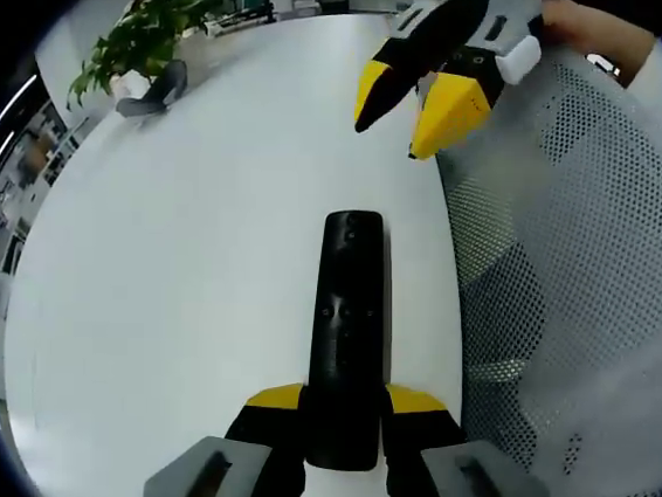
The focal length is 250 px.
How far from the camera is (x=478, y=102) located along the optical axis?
83 millimetres

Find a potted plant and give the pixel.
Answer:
(138, 32)

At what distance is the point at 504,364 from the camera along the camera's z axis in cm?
10.3

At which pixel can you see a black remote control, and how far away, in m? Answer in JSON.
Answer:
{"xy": [351, 324], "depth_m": 0.110}

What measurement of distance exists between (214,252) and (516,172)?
0.221 m

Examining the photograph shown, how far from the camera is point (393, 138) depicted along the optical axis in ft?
0.697

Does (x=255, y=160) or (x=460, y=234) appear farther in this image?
(x=255, y=160)

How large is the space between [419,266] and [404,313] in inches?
1.29

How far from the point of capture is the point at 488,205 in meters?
0.145

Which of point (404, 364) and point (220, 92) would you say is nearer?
point (404, 364)

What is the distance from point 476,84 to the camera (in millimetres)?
76

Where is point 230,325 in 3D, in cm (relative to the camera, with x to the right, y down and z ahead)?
(-6.4, 4.7, 14.1)

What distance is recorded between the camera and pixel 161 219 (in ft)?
0.637

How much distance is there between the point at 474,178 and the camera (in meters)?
0.160

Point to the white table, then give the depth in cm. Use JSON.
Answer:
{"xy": [195, 266], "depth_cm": 16.5}

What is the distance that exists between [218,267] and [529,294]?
200 mm

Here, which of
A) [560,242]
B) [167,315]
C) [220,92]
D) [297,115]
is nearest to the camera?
[560,242]

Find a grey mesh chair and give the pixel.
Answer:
(593, 301)

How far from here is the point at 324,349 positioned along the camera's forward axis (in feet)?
0.354

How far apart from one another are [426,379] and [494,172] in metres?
0.148

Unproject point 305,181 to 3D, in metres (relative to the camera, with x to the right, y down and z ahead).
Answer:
(-0.020, -0.053, 0.192)
